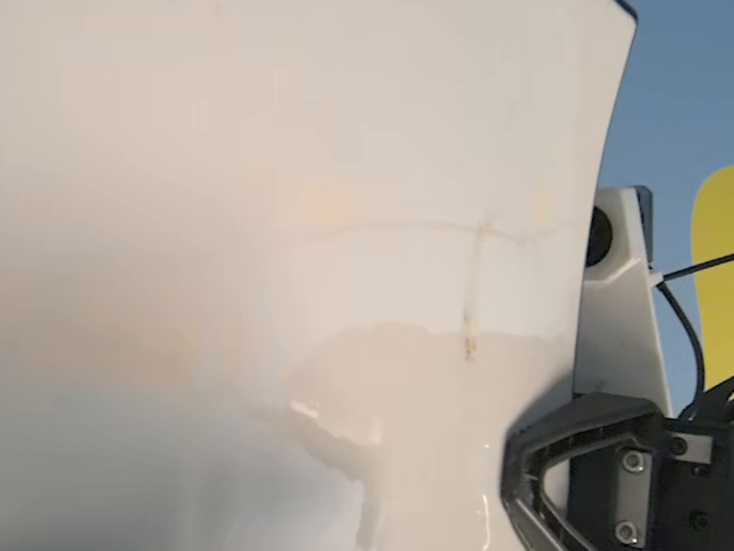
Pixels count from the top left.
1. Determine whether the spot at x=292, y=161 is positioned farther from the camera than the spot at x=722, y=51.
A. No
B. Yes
A
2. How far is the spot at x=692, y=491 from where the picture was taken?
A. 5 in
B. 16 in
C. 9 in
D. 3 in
C
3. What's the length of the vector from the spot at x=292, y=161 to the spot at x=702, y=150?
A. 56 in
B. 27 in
B
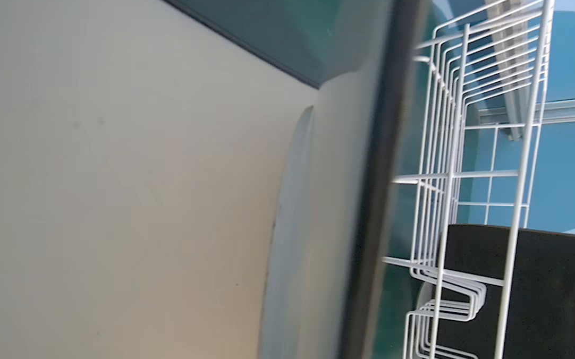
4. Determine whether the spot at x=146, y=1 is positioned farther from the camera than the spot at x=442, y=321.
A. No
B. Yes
A
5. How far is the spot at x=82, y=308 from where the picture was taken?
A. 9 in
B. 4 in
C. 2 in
B
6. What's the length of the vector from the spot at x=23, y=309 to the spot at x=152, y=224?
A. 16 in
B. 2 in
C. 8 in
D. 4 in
B
